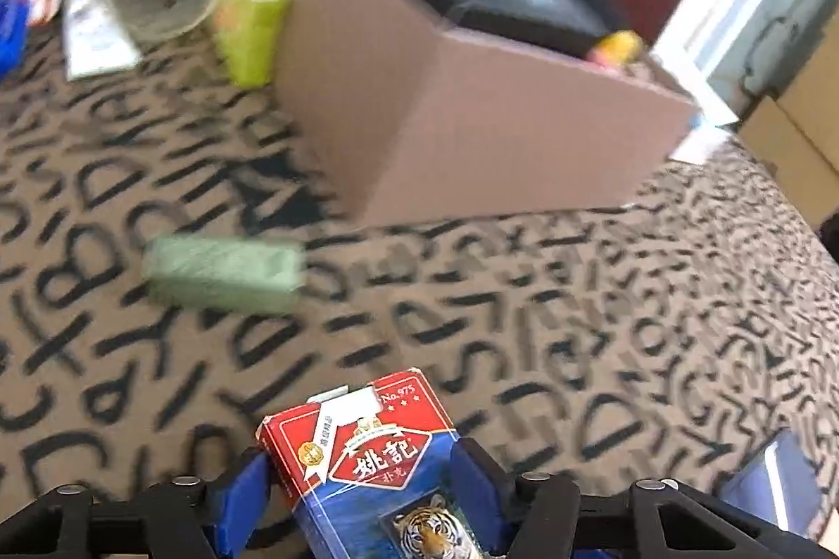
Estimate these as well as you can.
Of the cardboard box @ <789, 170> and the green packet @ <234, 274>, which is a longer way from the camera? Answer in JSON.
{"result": "cardboard box"}

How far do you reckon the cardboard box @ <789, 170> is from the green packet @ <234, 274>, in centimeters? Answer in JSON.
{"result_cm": 148.3}

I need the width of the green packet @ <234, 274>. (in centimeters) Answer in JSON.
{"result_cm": 2.8}

